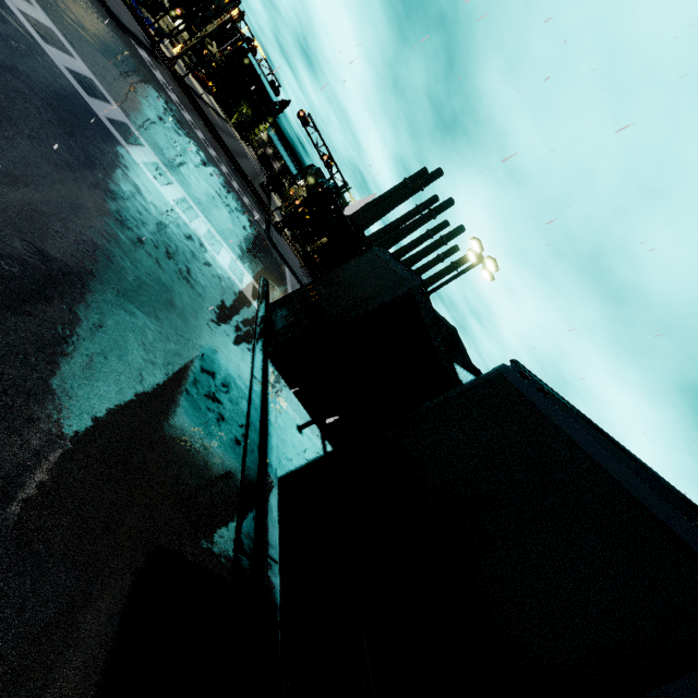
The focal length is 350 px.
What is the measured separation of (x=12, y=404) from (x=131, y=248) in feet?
16.6

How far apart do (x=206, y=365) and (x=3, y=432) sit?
433 centimetres

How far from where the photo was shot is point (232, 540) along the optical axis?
5.35 metres

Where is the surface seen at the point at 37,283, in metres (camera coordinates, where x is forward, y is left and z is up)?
(4.76, 4.25, 0.90)

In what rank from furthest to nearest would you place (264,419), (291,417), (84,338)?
1. (291,417)
2. (264,419)
3. (84,338)

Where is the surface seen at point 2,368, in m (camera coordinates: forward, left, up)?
(3.70, 3.67, -0.20)

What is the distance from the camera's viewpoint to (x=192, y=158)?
761 inches

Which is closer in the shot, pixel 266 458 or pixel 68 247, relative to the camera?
pixel 68 247

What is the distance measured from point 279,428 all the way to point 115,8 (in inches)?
1236

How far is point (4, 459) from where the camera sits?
3252 millimetres

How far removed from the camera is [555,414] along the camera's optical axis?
2.98m

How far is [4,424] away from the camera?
342 centimetres

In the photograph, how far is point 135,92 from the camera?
16.1m

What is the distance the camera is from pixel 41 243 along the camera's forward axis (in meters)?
5.25

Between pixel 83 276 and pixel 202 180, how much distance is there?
15246 millimetres

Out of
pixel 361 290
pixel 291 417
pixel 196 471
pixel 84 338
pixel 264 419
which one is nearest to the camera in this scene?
pixel 84 338

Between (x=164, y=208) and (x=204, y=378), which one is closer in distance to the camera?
(x=204, y=378)

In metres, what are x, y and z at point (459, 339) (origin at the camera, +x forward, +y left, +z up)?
(64.19, -20.36, 1.70)

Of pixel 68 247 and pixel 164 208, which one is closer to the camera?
pixel 68 247

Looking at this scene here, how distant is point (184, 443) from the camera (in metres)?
5.61

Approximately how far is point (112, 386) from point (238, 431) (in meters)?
2.85

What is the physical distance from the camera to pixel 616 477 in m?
2.42

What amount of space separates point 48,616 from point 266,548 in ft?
9.86
